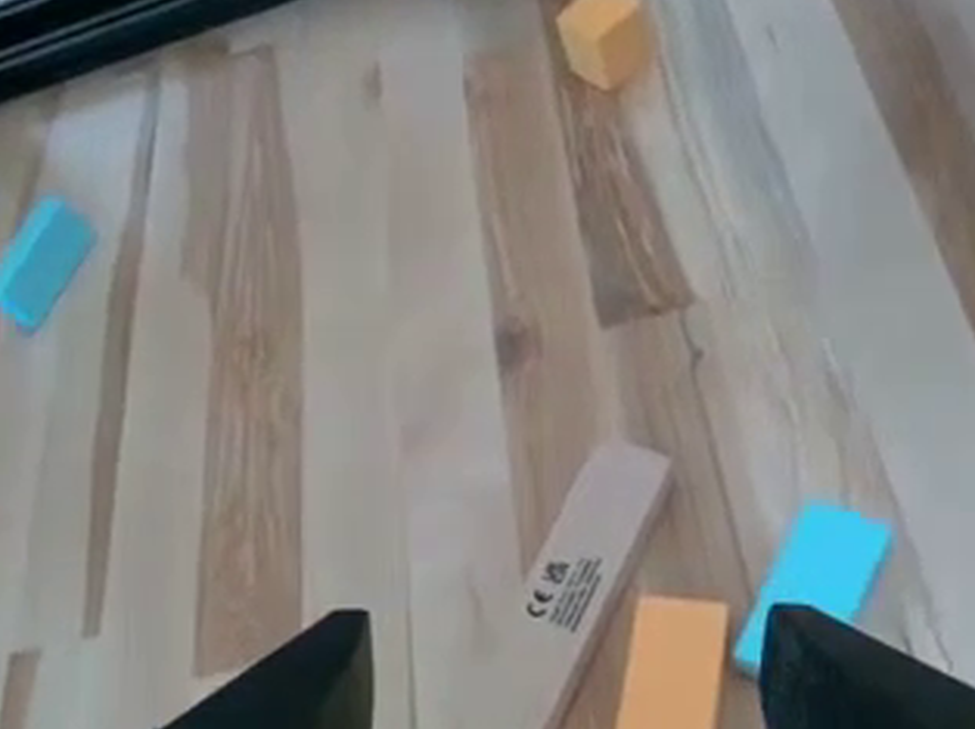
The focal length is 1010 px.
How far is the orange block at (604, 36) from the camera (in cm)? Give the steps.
Real span ≈ 4.0 cm
Endpoints: (570, 62), (642, 8)
Apparent span = √((642 − 570)² + (62 − 8)²) = 90 px
Depth = focal length × real span / apparent span = 1010 × 4.0 / 90 = 44.9 cm
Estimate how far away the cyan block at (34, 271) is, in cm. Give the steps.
Real span ≈ 6.4 cm
Endpoints: (7, 314), (72, 212)
Apparent span = √((72 − 7)² + (314 − 212)²) = 121 px
Depth = focal length × real span / apparent span = 1010 × 6.4 / 121 = 53.4 cm
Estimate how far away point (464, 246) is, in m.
0.455
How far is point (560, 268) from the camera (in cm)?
43.4
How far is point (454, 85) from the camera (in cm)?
51.1
